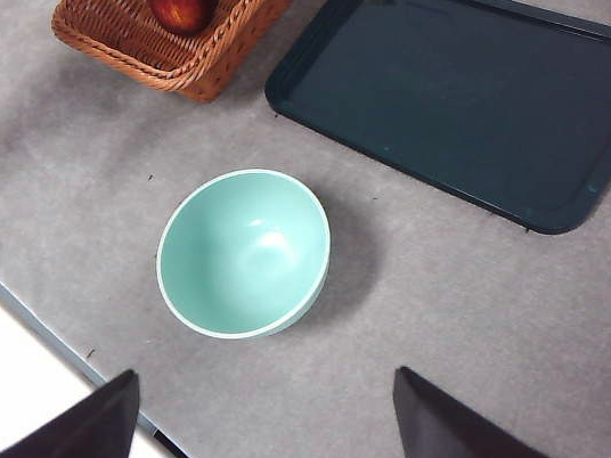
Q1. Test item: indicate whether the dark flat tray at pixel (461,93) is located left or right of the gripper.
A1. right

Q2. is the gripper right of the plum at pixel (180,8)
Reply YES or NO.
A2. YES.

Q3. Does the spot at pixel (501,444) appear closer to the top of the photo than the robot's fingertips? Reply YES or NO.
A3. NO.

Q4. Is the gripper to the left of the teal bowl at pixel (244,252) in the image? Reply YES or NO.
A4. NO.

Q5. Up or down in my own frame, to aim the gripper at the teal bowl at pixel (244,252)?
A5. down

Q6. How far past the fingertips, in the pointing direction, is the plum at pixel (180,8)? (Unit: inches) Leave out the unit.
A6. 16.3

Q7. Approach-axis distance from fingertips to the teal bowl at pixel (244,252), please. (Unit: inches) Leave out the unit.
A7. 10.2

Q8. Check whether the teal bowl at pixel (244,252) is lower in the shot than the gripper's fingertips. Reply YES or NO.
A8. NO.

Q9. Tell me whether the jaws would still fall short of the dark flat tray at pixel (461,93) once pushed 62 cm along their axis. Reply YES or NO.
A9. NO.

